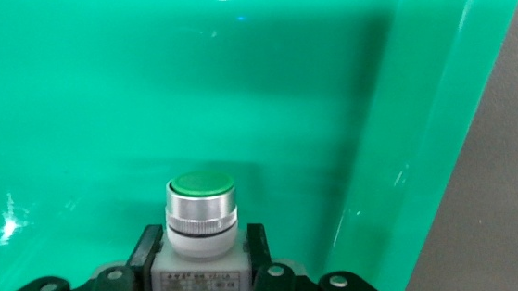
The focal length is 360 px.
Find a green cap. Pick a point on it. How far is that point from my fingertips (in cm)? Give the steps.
Where the fingertips would meet: pixel (205, 260), depth: about 16.4 cm
Green cap: pixel (197, 184), depth: about 14.3 cm
Forward = object depth - fingertip depth = 14.3 - 16.4 = -2.1 cm
Right of the fingertips: about -0.2 cm
Down from the fingertips: about -3.8 cm
Straight-line distance = sqrt(forward^2 + right^2 + down^2) = sqrt((-2.1)^2 + (-0.2)^2 + (-3.8)^2) = 4.3 cm
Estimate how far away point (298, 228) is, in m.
0.176
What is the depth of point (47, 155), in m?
0.169
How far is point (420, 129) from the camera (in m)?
0.125
